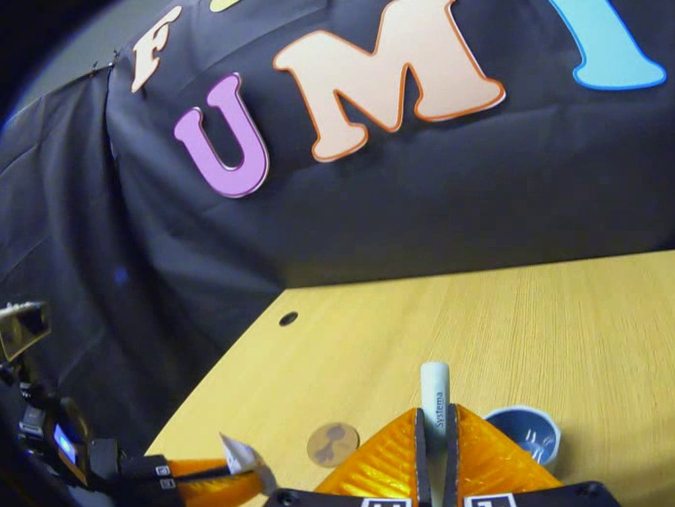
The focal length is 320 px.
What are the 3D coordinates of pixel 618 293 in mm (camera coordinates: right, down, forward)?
(414, 63, 325)

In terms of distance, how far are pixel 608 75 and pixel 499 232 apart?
38.2 cm

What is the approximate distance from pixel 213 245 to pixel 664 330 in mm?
918

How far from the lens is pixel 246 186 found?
666mm

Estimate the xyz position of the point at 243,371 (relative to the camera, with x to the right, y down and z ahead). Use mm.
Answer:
(-222, 278, 623)

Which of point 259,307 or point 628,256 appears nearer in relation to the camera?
point 628,256

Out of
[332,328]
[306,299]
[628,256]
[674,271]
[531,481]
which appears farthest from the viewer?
[306,299]

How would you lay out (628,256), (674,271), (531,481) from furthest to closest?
(628,256) → (674,271) → (531,481)

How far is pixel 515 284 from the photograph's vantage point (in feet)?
1.56

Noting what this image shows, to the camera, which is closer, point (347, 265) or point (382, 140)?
point (382, 140)

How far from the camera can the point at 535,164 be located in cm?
41.0

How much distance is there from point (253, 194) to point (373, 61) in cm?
39.0

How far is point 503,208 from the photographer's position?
0.48m

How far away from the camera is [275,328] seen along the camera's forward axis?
28.83 inches

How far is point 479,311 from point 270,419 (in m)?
0.41

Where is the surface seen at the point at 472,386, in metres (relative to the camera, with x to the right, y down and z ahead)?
(0.163, 0.194, 0.336)

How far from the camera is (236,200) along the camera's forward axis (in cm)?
68.7

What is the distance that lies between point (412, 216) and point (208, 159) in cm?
48.0

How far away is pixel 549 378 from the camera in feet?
0.93

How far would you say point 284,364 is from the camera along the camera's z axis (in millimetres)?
578

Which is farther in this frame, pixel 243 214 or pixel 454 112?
pixel 243 214

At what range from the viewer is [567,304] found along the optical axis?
14.53 inches

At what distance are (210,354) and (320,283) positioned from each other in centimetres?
56.8
